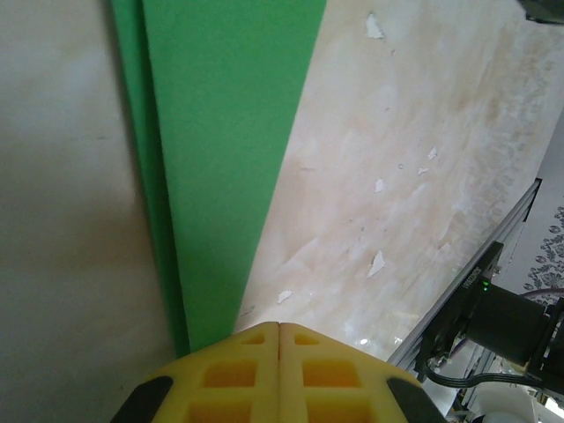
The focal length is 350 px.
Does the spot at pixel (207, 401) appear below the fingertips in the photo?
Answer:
Yes.
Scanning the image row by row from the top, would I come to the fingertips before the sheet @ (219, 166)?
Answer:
No.
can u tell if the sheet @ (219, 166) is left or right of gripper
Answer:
It's left for the sheet @ (219, 166).
